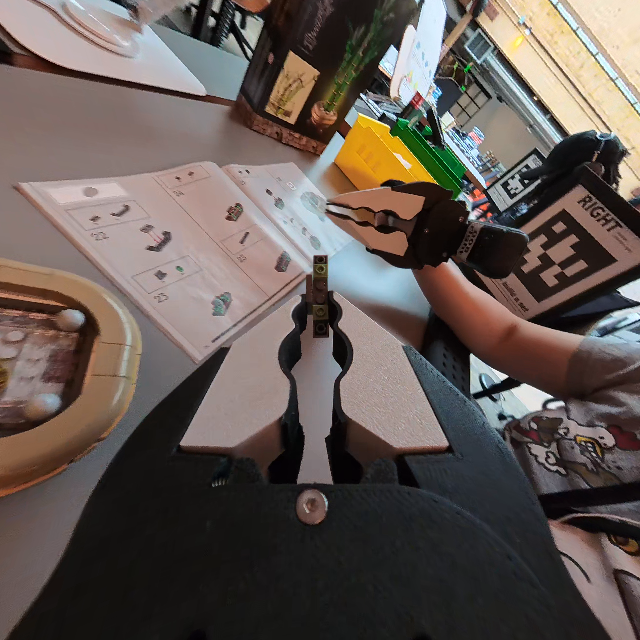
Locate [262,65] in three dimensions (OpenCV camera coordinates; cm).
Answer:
(-8.5, -38.0, 40.1)

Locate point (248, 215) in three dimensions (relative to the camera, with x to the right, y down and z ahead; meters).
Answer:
(-0.082, -0.120, 0.309)

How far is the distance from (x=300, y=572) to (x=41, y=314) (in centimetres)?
15.6

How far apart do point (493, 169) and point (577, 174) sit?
15.647ft

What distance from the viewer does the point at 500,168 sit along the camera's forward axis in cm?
452.1

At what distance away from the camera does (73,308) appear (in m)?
0.132

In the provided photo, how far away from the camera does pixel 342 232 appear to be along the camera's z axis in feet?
1.504

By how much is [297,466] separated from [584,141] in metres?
1.373

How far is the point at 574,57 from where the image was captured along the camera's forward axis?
14.342 feet

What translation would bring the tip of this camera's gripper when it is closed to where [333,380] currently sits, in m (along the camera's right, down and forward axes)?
(0.015, 0.076, 0.123)

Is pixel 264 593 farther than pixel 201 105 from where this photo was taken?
No

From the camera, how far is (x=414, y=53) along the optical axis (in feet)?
3.731

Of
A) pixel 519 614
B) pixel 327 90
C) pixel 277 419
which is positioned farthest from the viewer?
pixel 327 90

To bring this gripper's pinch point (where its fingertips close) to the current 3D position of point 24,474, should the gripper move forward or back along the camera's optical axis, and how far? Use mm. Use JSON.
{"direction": "back", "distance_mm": 59}

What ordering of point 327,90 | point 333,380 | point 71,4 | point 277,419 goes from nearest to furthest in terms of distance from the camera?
point 277,419
point 333,380
point 71,4
point 327,90

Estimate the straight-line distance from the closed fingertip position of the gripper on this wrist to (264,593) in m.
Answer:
0.125

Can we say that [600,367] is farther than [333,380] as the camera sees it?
Yes

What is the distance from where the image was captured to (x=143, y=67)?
34.8 cm

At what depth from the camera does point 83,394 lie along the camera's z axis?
0.365ft

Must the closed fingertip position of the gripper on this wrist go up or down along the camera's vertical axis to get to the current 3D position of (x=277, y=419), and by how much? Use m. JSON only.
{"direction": "down", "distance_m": 0.040}

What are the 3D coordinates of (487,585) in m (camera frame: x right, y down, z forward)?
(0.026, 0.041, 0.041)

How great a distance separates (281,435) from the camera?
0.234ft

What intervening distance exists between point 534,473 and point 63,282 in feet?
1.508

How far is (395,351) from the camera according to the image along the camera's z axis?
93 mm

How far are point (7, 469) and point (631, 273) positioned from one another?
2.804 ft

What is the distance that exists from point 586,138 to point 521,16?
6248mm

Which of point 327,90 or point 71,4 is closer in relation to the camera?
point 71,4
